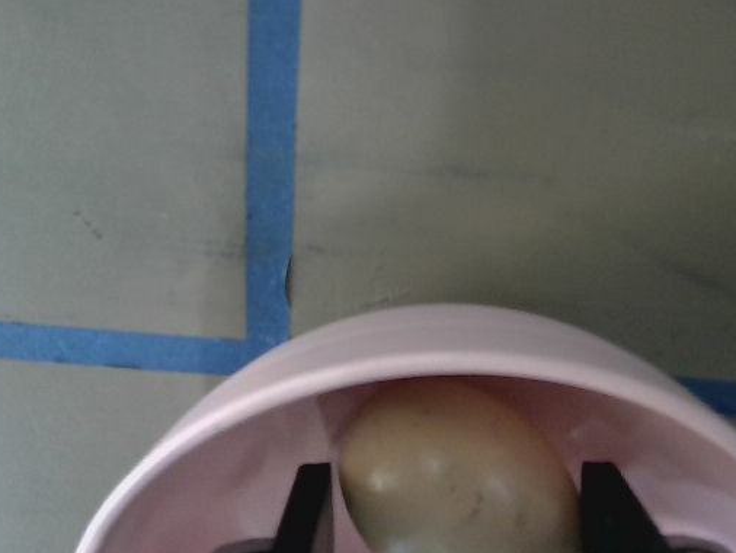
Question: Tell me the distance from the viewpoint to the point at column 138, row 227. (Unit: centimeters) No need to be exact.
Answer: approximately 15 cm

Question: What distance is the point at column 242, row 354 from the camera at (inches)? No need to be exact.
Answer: approximately 6 in

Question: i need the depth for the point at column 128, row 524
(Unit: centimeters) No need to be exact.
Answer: approximately 12 cm

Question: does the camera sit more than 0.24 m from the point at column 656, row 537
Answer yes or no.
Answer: no

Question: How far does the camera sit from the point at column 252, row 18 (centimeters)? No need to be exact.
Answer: approximately 13 cm

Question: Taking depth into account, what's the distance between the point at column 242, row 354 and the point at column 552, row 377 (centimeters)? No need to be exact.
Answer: approximately 8 cm

